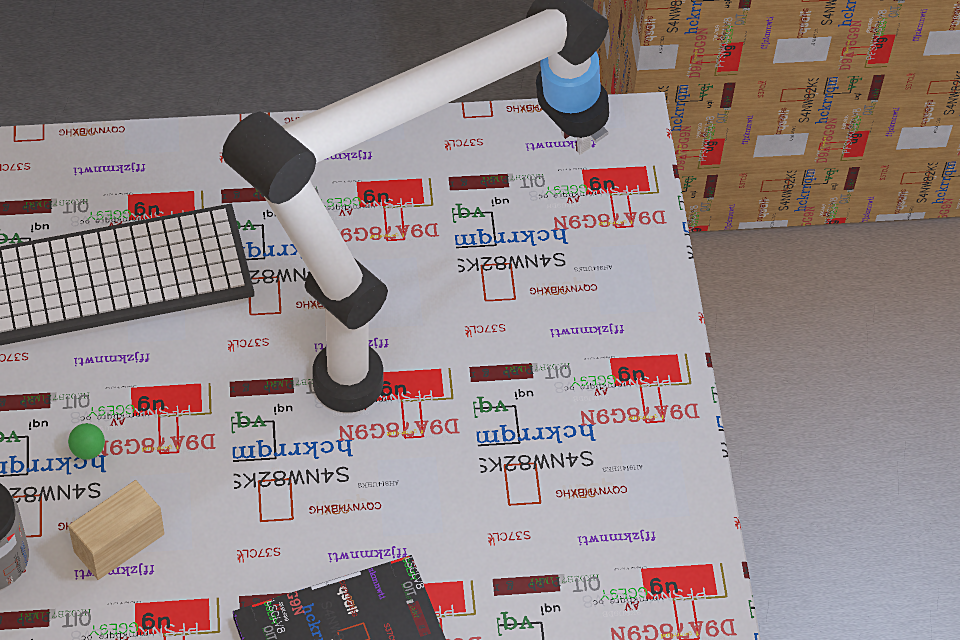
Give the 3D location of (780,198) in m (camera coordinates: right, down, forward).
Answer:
(0.495, -0.200, 3.976)

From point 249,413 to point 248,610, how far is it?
25.6cm

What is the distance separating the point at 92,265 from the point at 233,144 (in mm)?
581

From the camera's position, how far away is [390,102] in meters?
2.350

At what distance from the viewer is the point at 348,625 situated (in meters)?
2.539

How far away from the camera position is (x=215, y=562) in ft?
8.515

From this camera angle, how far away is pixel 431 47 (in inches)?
166.94

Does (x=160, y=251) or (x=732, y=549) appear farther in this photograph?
(x=160, y=251)

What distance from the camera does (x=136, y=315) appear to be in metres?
2.758

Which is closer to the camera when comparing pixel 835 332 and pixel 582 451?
pixel 582 451

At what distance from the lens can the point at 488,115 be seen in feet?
9.680

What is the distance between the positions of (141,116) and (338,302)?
66.25 inches

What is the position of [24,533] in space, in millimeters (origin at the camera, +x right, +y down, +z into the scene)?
(-482, 226, 2555)

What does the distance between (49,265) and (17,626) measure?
45.4 cm

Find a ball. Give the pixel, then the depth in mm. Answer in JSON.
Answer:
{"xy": [86, 441], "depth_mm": 2631}

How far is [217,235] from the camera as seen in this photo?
281.9 centimetres

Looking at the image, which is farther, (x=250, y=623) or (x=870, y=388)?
(x=870, y=388)

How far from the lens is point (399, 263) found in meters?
2.823
